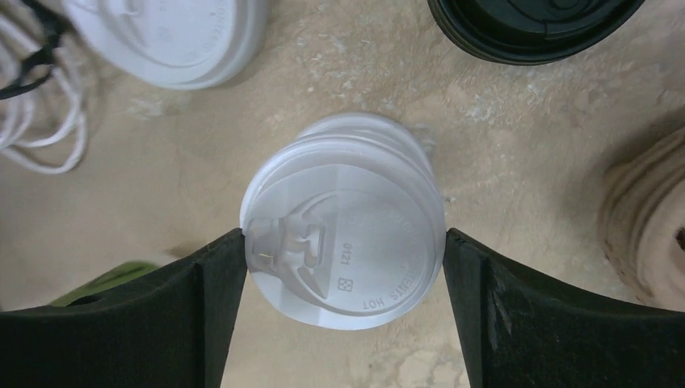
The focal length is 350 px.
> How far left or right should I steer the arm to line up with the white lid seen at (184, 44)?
Left 7.7 cm.
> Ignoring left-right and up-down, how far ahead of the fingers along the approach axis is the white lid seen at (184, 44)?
8.1 cm.
